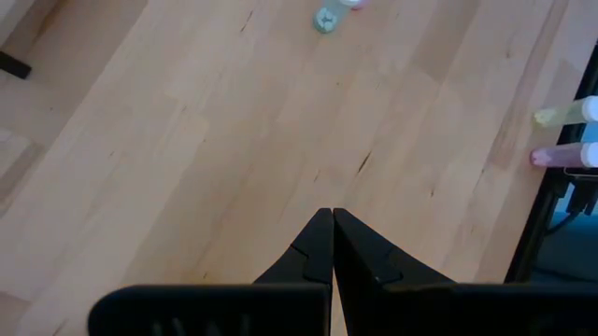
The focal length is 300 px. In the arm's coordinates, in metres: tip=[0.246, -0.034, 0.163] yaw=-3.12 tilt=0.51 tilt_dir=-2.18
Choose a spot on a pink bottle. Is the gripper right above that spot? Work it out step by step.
Pink bottle: pixel (572, 155)
Where the gripper would land: (253, 203)
Error right in the picture ≈ 0.341 m
Error up in the picture ≈ 0.049 m
Picture right, in the arm's axes = (cos(yaw), sin(yaw)) = (cos(-3.12), sin(-3.12)) = (-1.000, -0.022)
Picture up, in the arm's axes = (-sin(yaw), cos(yaw)) = (0.022, -1.000)
Move = error right · picture right + error up · picture up = 0.341 · (-1.000, -0.022) + 0.049 · (0.022, -1.000) = (-0.340, -0.057) m
New position = tip + move = (0.246, -0.034) + (-0.340, -0.057) = (-0.094, -0.091) m
Distance to move = √((-0.340)² + (-0.057)²) = 0.345 m
Lined up (within 0.02 m)? 0.345 ≥ 0.02, so no
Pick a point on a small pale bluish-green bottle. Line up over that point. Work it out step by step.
Small pale bluish-green bottle: pixel (324, 26)
Where the gripper would land: (253, 203)
Error right in the picture ≈ 0.066 m
Error up in the picture ≈ 0.170 m
Picture right, in the arm's axes = (cos(yaw), sin(yaw)) = (cos(-3.12), sin(-3.12)) = (-1.000, -0.022)
Picture up, in the arm's axes = (-sin(yaw), cos(yaw)) = (0.022, -1.000)
Move = error right · picture right + error up · picture up = 0.066 · (-1.000, -0.022) + 0.170 · (0.022, -1.000) = (-0.062, -0.171) m
New position = tip + move = (0.246, -0.034) + (-0.062, -0.171) = (0.184, -0.205) m
Distance to move = √((-0.062)² + (-0.171)²) = 0.182 m
Lined up already (within 0.02 m)? 0.182 ≥ 0.02, so no
